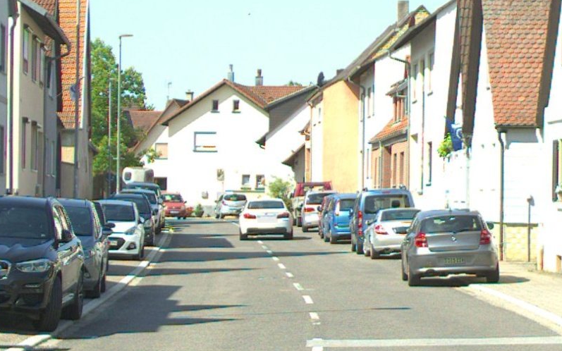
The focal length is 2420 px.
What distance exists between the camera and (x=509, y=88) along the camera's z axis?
62794 mm

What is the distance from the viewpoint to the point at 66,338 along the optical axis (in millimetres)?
29486

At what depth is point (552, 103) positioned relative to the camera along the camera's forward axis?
194 ft

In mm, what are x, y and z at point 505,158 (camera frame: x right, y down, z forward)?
(5957, -458, 63986)

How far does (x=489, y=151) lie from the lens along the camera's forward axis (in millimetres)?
66611

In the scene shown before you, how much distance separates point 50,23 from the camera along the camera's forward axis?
7414 cm

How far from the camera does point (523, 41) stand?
60.6m

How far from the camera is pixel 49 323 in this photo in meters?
32.0

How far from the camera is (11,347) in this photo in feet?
89.6

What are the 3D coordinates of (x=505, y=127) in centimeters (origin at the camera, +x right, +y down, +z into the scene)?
(591, -125, 6350)

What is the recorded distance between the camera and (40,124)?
72.7 m

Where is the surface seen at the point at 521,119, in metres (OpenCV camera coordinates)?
(5.87, -1.36, 58.82)
